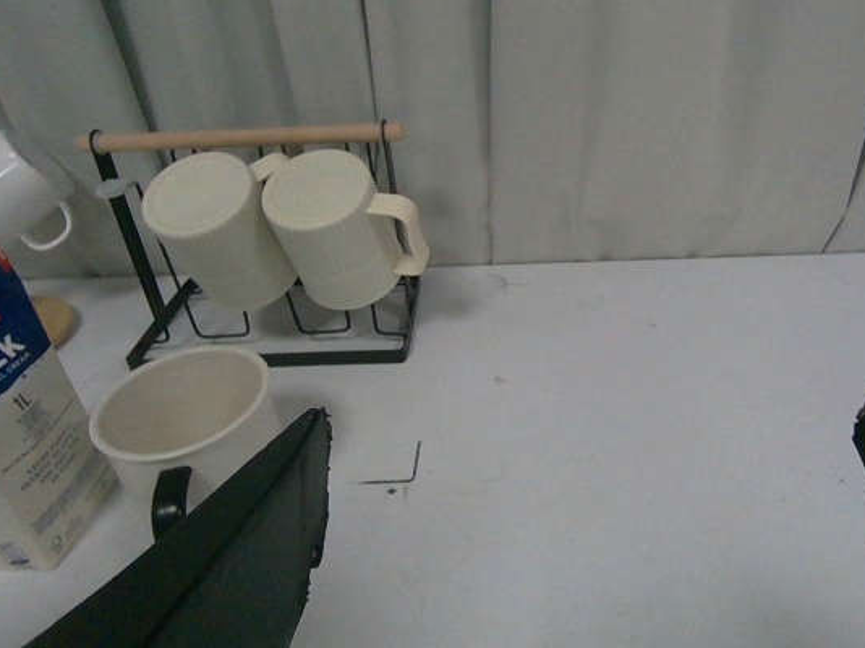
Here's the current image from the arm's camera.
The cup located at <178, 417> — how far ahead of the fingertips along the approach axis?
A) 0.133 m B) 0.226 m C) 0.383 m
B

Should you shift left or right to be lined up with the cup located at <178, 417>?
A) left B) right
A

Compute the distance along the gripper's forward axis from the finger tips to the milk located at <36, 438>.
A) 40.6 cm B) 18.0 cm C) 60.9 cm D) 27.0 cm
B

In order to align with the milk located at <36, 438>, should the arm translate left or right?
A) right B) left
B

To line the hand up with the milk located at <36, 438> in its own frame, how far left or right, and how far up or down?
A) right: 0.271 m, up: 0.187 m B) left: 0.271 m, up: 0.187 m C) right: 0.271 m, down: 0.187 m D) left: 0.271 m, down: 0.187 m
D

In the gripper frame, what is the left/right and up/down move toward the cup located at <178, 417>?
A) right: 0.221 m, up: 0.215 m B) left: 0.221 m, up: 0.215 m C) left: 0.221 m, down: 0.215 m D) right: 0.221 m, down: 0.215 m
C

